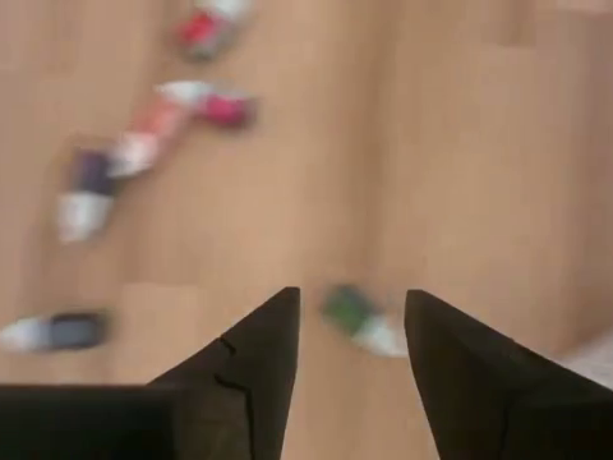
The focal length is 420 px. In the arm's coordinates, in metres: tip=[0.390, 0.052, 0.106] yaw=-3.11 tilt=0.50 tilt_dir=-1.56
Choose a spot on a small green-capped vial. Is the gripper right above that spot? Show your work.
Small green-capped vial: pixel (362, 318)
Going straight down, the gripper lands at: (341, 297)
Gap right in the picture ≈ 0.012 m
Gap up in the picture ≈ -0.011 m
Picture right, in the arm's axes = (cos(yaw), sin(yaw)) = (cos(-3.11), sin(-3.11)) = (-1.000, -0.032)
Picture up, in the arm's axes = (-sin(yaw), cos(yaw)) = (0.032, -1.000)
Move = gap right × picture right + gap up × picture up = 0.012 × (-1.000, -0.032) + (-0.011) × (0.032, -1.000) = (-0.012, 0.011) m
Target = tip + move = (0.390, 0.052) + (-0.012, 0.011) = (0.378, 0.063) m
Distance to move = √((-0.012)² + 0.011²) = 0.016 m
Lined up (within 0.02 m)? 0.016 < 0.02, so yes
